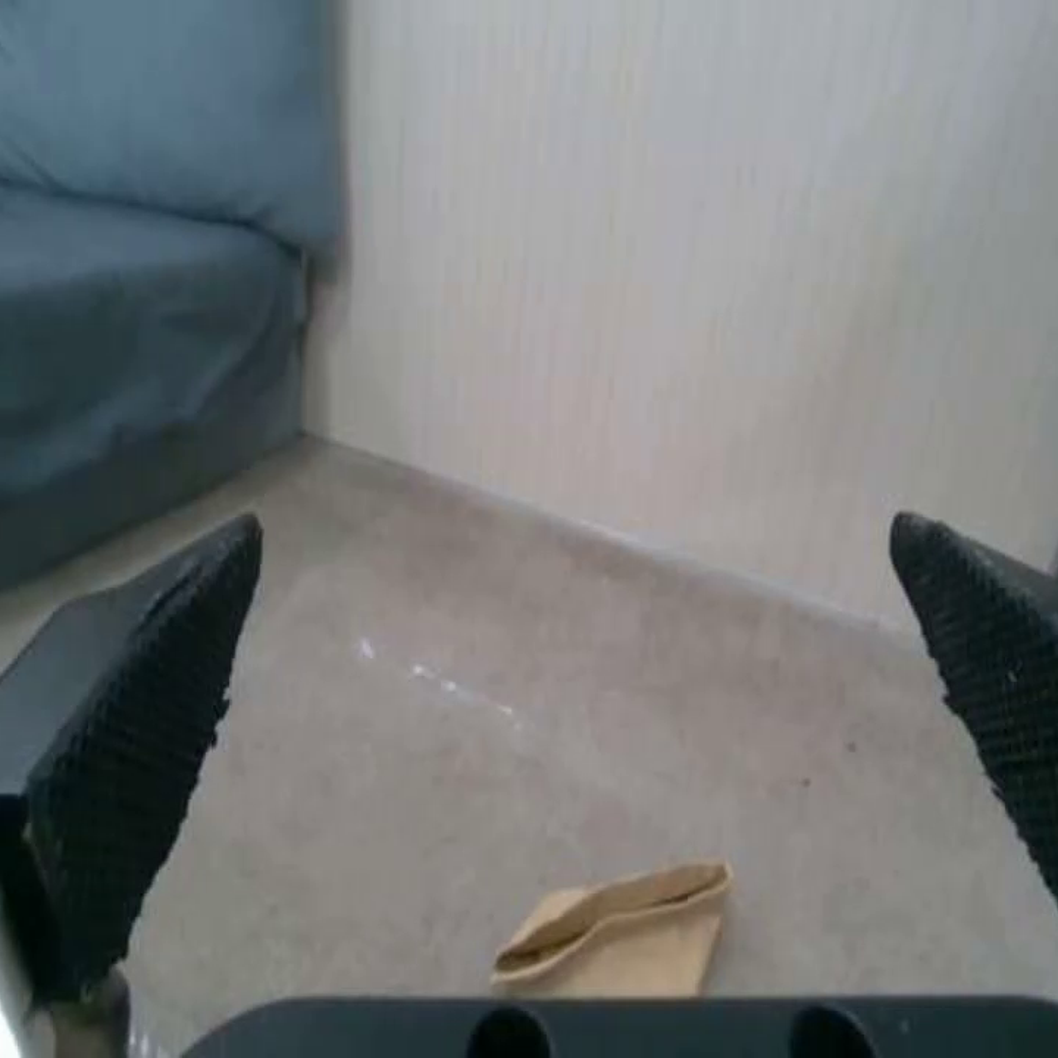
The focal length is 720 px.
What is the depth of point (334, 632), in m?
0.884
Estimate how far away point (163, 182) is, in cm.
110.2
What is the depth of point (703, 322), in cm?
105.1
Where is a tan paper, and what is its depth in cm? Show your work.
Location: (637, 935)
Edges: (519, 930), (719, 930)
Size in pixels = 719 - 519 = 200 px
Physical size ≈ 16.3 cm
Depth = focal length * physical size / size in pixels = 720 * 16.3 / 200 = 58.7 cm
